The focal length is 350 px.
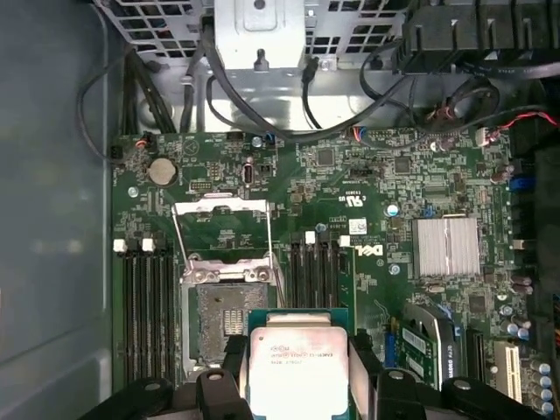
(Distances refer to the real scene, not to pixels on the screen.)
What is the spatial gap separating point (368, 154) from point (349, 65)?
0.080 meters

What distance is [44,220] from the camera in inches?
7.45

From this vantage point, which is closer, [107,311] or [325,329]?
[325,329]

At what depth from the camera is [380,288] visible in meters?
0.257

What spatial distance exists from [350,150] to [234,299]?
0.141 meters

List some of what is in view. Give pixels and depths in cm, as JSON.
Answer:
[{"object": "cpu cover", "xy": [220, 205], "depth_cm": 25.8}]

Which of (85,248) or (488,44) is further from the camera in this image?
(85,248)

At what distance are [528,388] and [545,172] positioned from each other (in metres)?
0.157

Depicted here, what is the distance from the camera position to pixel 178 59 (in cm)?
27.5

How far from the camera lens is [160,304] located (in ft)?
0.841

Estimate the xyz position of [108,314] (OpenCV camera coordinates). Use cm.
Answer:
(-12.4, 7.4, 25.4)

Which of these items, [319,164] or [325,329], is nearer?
[325,329]

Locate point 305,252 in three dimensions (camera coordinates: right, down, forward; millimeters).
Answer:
(20, 28, 255)

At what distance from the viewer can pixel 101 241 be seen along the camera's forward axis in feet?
0.820

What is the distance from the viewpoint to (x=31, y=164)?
17.9cm

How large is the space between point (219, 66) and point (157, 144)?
9.5 cm

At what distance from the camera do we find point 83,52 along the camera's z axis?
23.1cm

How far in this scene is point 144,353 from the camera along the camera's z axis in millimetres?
252
